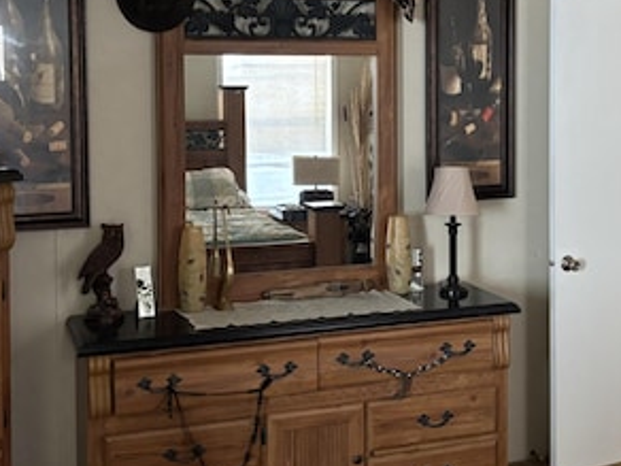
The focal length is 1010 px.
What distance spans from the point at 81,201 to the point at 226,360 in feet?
2.52

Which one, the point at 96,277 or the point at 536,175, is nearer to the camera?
the point at 96,277

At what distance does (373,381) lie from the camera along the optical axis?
3.65m

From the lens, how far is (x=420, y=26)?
399cm

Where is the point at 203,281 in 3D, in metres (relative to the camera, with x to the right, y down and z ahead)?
(-0.39, 0.17, 3.71)

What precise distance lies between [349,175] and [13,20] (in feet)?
4.53

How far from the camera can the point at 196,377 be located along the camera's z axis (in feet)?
11.2

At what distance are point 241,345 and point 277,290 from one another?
481mm

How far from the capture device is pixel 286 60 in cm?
380

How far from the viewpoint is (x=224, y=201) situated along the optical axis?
378 cm

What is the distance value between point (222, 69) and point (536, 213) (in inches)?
60.1

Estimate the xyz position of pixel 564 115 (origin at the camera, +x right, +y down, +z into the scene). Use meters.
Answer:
(1.04, -0.48, 4.07)

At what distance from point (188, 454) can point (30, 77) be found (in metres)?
1.38

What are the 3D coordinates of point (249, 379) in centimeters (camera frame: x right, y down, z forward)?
(-20, 49, 349)

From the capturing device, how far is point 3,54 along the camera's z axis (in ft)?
11.3

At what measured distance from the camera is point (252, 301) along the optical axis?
3.86 m

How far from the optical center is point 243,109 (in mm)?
3743

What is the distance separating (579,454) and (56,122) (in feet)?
8.19

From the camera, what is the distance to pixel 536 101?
4.25 metres
